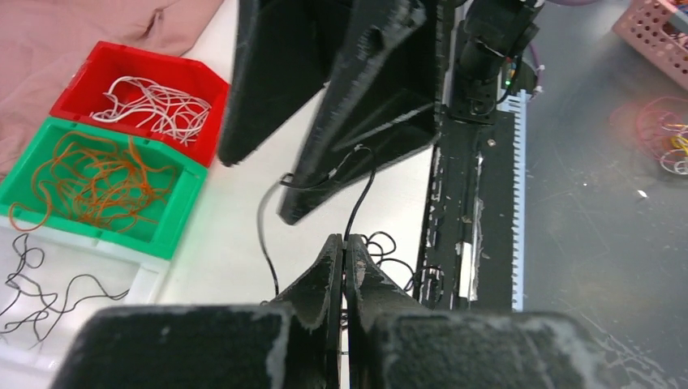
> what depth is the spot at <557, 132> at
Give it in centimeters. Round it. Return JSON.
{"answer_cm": 53}
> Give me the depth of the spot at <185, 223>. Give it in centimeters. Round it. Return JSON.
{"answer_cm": 44}
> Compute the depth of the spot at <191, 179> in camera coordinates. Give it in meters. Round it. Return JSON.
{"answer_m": 0.43}
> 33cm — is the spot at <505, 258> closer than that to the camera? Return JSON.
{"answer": false}
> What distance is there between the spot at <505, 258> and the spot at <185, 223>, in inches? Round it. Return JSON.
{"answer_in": 16}
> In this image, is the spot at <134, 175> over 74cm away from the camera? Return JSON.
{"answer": false}
